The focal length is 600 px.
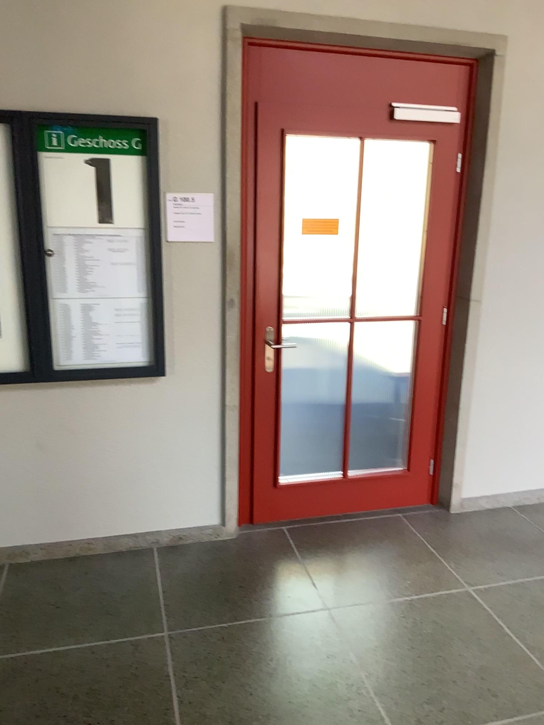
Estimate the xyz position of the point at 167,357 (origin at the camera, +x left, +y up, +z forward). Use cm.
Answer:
(49, -1, 284)

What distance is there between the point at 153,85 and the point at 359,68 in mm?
981

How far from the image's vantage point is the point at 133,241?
2.68 metres

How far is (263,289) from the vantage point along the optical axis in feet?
9.61

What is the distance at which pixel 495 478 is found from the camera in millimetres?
3494

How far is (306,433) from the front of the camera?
3.17 m

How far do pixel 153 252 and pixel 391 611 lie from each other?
6.11 feet

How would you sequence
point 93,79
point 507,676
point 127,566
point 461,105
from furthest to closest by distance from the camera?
1. point 461,105
2. point 127,566
3. point 93,79
4. point 507,676

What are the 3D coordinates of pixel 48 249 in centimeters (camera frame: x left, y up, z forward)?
(96, 45, 259)

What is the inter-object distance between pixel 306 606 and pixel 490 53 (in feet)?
8.83

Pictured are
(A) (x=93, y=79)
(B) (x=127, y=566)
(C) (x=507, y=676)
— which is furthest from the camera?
(B) (x=127, y=566)

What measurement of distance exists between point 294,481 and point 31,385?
1.41 m

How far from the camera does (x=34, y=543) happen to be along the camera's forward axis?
2887 millimetres

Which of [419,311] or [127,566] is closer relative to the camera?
[127,566]

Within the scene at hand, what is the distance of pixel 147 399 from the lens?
2.87 metres

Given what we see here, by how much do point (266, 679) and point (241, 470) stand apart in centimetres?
108

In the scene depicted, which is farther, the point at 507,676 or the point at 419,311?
the point at 419,311

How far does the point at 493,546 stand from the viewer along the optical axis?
120 inches

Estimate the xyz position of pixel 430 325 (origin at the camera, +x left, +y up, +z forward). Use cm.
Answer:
(-86, 16, 326)

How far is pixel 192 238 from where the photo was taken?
108 inches

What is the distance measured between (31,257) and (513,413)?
2611mm

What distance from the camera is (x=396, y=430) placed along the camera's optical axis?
11.1 ft
